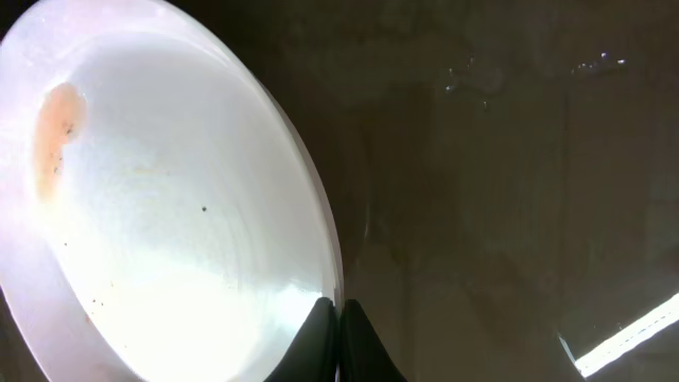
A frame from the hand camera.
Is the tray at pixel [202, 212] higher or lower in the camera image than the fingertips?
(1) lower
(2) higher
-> 2
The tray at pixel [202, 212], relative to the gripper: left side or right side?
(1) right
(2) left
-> 2
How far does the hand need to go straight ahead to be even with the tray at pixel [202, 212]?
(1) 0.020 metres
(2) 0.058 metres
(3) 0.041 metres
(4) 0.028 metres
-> 2
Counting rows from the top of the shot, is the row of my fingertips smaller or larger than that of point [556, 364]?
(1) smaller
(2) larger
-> 1
